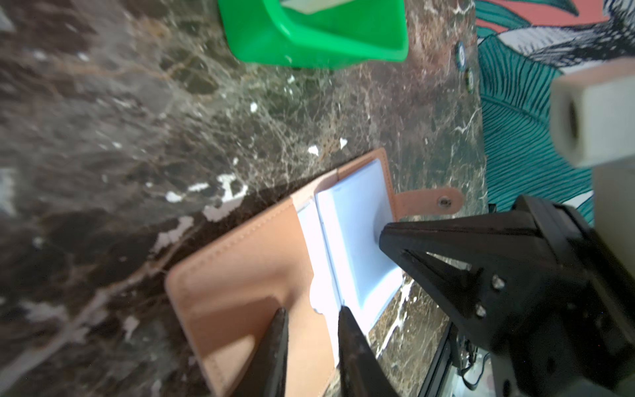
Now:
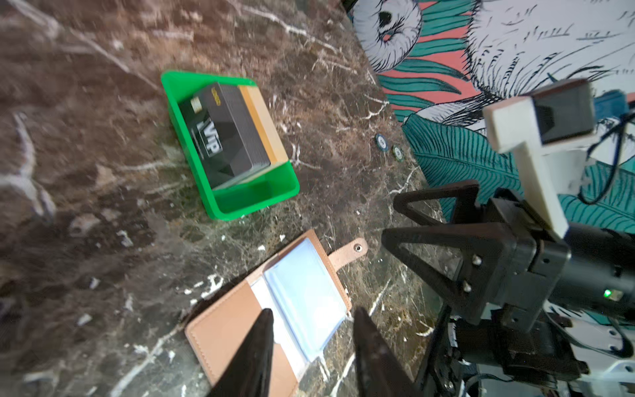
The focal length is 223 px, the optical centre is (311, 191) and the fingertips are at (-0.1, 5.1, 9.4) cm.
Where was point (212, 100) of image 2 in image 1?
out of view
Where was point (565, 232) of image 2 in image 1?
out of view
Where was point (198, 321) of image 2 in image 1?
[199, 262]
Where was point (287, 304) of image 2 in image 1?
[342, 252]
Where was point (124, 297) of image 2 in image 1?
out of view
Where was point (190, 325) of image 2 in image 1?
[181, 268]
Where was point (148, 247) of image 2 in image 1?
[67, 60]
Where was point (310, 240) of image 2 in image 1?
[380, 164]
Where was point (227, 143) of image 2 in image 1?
out of view
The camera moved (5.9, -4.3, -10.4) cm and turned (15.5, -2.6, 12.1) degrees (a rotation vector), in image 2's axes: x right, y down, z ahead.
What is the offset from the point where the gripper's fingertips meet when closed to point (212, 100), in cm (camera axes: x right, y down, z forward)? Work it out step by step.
Same point in image 1: out of view, so can't triangulate
Estimated depth ≈ 20.8 cm
Right of the camera ≈ -9.2 cm
Down from the camera ≈ -8.0 cm
From the fingertips = (right, down, depth) - fingertips = (-9.2, -8.0, 20.8) - (-0.1, 5.1, 9.4) = (-9.1, -13.1, 11.4) cm
If I closed now, would that point be between the fingertips? no
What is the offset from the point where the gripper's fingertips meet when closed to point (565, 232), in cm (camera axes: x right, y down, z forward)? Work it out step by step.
Same point in image 1: out of view, so can't triangulate
Estimated depth ≈ 15.0 cm
Right of the camera ≈ 17.2 cm
Down from the camera ≈ 2.6 cm
From the fingertips = (right, down, depth) - fingertips = (17.2, 2.6, 15.0) - (-0.1, 5.1, 9.4) = (17.3, -2.5, 5.6) cm
If I closed now, would that point be between the fingertips? no
